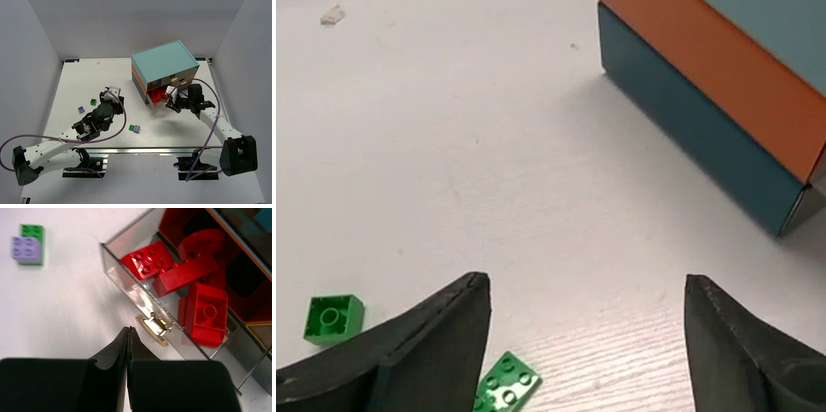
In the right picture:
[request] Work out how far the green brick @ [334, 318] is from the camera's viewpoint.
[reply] 41.8 cm
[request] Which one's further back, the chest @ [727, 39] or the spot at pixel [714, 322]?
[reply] The chest @ [727, 39]
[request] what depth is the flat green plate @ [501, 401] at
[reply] 37.4 cm
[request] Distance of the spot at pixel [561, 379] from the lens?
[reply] 38.2 cm
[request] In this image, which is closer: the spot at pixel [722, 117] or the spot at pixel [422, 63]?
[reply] The spot at pixel [722, 117]
